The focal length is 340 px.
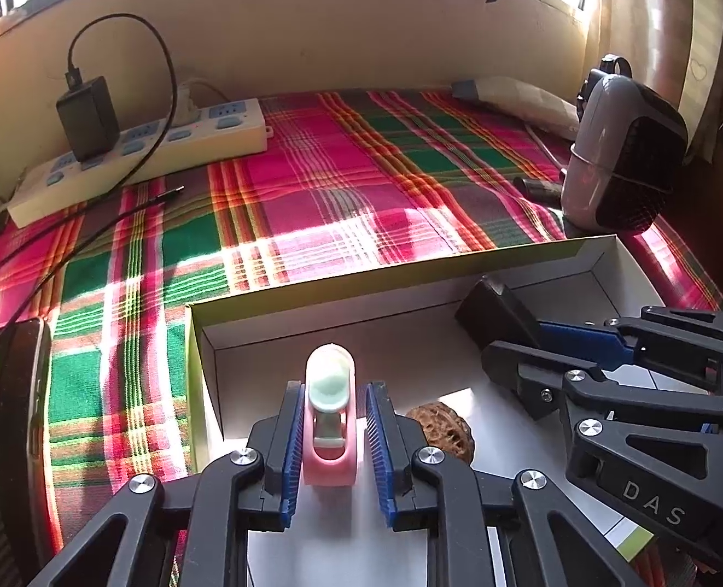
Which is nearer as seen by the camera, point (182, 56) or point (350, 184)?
point (350, 184)

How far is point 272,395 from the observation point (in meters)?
0.13

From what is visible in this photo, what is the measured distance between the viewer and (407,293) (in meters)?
0.15

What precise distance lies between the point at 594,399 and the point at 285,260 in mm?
154

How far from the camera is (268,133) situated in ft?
0.88

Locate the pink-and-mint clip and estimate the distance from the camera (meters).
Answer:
(328, 415), 0.104 meters

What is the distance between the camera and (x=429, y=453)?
3.10 inches

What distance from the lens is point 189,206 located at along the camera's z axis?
0.655 feet

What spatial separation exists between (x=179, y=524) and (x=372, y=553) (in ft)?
0.23

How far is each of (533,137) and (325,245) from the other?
1.064 feet

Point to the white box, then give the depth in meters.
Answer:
(390, 268), 0.130 meters

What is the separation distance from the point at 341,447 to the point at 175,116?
0.28 metres

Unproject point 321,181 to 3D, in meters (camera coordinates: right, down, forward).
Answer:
(-0.027, -0.079, 0.229)

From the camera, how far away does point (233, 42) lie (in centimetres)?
26.7

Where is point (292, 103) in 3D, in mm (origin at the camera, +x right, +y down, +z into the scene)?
(-71, -210, 323)

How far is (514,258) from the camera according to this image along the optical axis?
0.15m

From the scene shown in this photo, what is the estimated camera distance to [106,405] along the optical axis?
0.376 feet

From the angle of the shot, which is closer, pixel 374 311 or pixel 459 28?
pixel 374 311

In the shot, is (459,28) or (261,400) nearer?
(261,400)
